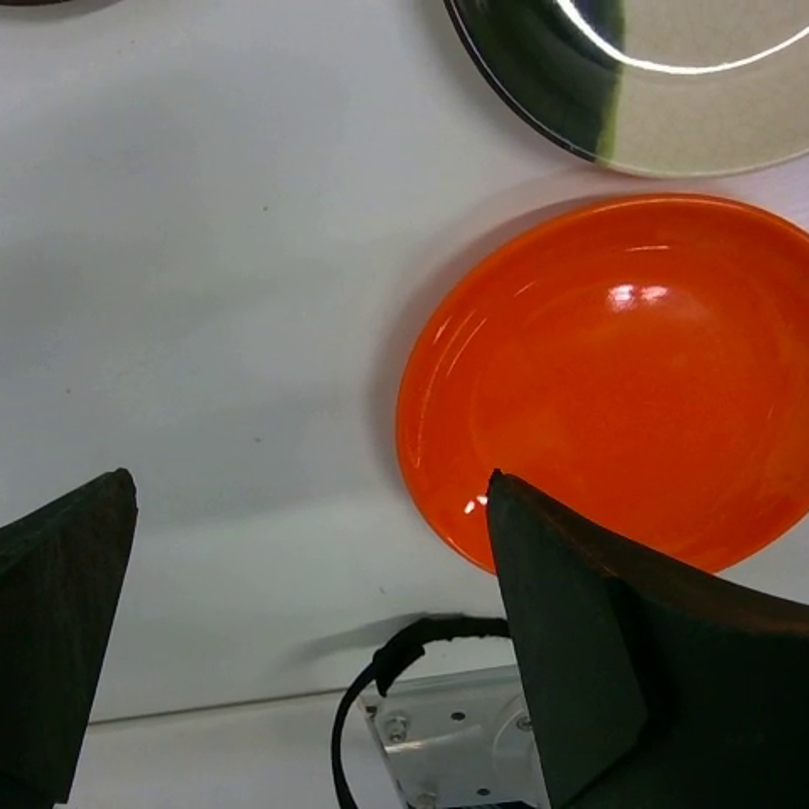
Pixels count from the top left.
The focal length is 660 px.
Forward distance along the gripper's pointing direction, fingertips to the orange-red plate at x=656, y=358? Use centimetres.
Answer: Looks like 6.9 centimetres.
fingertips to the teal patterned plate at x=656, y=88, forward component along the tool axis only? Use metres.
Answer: 0.099 metres ahead.
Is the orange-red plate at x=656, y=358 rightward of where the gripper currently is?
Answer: Yes
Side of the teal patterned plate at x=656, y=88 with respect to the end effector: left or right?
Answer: I'd say right.
